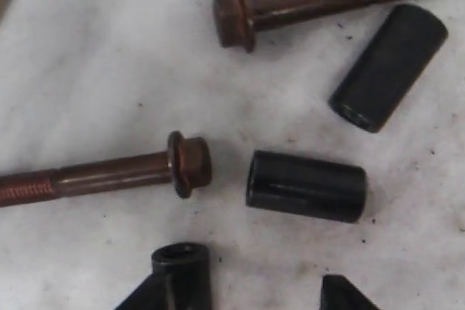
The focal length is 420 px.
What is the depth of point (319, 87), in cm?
13.1
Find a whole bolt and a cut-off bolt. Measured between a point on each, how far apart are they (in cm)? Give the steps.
Whole bolt: pixel (96, 176), depth ≈ 12.7 cm
Cut-off bolt: pixel (289, 13), depth ≈ 11.9 cm
Offset across the image ≈ 7.4 cm
Depth offset = 12.7 − 11.9 = 0.8 cm
Straight-line distance = √(offset across the image² + depth offset²) = √(7.4² + 0.8²) = 7.4 cm
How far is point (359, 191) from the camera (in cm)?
12.3
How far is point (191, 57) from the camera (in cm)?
13.0
